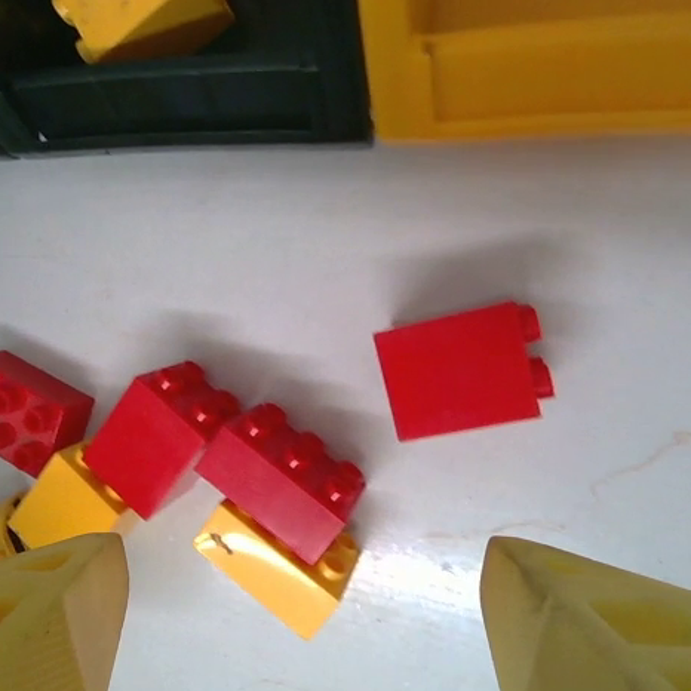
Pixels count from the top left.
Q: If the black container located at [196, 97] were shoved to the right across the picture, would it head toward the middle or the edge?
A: The middle
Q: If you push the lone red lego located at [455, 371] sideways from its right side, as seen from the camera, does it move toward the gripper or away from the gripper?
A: Toward the gripper
